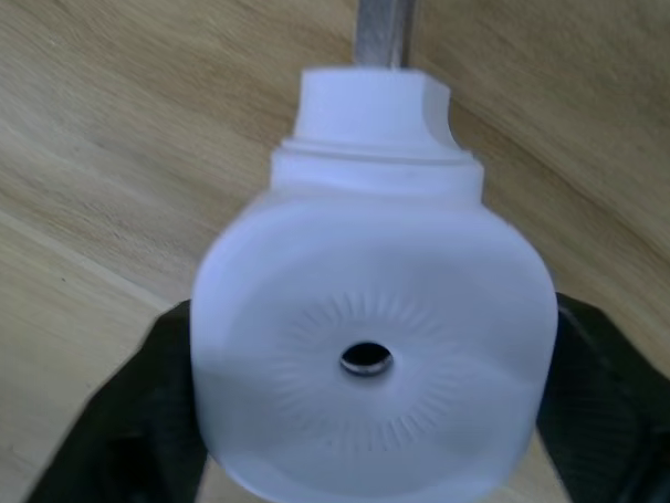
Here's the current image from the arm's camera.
pixel (464, 81) vs pixel (466, 163) farther: Pixel (464, 81)
real distance pixel (466, 163) to the white heater @ (374, 356): 36mm
distance from camera to the white heater @ (374, 356): 76mm
